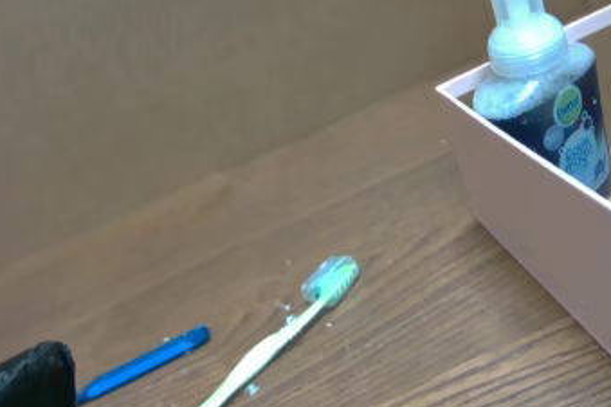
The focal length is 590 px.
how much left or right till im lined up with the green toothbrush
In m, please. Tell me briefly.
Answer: Just about 0.027 m left.
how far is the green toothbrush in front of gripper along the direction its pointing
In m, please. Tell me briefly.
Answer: The green toothbrush: 0.240 m.
